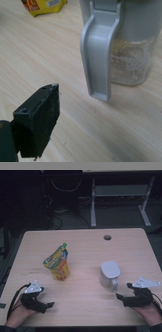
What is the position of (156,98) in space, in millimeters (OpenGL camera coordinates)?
(84, -20, -155)

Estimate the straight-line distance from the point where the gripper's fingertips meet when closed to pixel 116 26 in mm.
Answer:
46

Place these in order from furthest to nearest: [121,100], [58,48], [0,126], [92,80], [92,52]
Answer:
[58,48] → [121,100] → [92,80] → [92,52] → [0,126]

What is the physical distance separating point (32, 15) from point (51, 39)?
0.094m

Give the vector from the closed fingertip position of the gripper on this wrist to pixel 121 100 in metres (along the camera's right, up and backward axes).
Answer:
(0.024, -0.015, -0.053)

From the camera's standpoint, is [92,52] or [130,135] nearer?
[92,52]

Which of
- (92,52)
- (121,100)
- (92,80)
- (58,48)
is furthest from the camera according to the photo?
(58,48)

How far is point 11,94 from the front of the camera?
7.88 inches

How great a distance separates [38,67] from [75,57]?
0.054 m

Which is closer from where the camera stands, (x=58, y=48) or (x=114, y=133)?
(x=114, y=133)

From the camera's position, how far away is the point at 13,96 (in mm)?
197

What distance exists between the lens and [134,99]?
0.160 metres

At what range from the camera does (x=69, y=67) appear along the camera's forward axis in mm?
209

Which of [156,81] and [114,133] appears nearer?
[114,133]

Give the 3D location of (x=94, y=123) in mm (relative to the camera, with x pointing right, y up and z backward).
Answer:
(15, -44, -154)

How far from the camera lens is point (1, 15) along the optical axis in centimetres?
34.3

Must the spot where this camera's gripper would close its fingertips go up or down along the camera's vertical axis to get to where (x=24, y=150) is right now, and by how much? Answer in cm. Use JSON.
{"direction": "down", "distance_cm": 2.6}

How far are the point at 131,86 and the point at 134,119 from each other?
4.3 cm

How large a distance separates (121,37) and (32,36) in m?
0.197

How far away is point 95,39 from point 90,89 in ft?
0.164

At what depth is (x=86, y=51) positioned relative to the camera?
0.112m

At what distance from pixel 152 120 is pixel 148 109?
0.041 ft

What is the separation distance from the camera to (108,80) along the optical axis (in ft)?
0.399

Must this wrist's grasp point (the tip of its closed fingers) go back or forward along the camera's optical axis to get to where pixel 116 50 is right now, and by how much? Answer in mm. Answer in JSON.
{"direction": "forward", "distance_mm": 24}

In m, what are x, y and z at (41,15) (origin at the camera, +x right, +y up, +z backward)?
(-0.080, 0.135, -0.314)

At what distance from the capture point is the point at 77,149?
0.142m

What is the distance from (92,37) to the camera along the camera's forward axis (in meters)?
0.107
